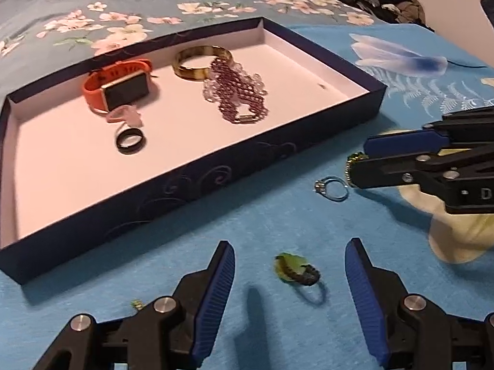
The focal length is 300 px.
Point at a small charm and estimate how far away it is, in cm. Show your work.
Position in the image: (292, 268)
Endpoints: (274, 264), (320, 275)
Size in the image = sqrt((320 - 274)^2 + (275 - 264)^2) = 47 px
Physical size: about 2.3 cm
Depth = focal length * physical size / size in the image = 300 * 2.3 / 47 = 14.7 cm
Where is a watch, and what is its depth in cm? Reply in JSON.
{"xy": [120, 83], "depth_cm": 20.4}
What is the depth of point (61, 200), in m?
0.150
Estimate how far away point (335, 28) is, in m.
0.394
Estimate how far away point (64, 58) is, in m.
0.364
